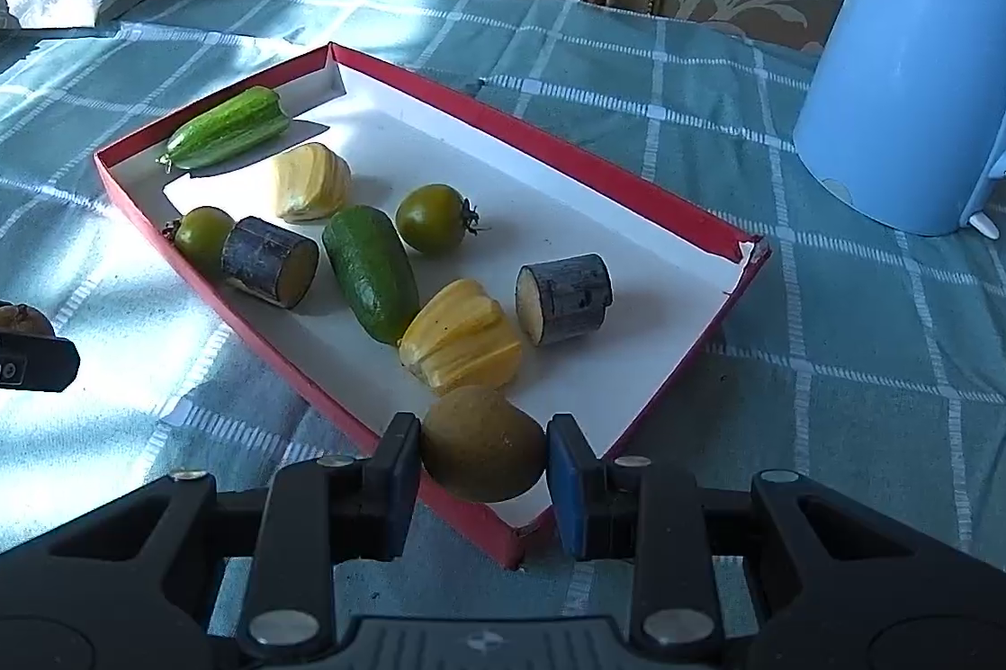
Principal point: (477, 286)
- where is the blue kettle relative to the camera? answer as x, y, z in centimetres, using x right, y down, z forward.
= (27.9, -12.2, 32.8)
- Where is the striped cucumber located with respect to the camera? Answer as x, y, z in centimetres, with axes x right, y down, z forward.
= (-14.8, -8.1, 37.2)
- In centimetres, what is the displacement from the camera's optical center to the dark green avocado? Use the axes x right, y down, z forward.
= (-4.7, 0.3, 28.7)
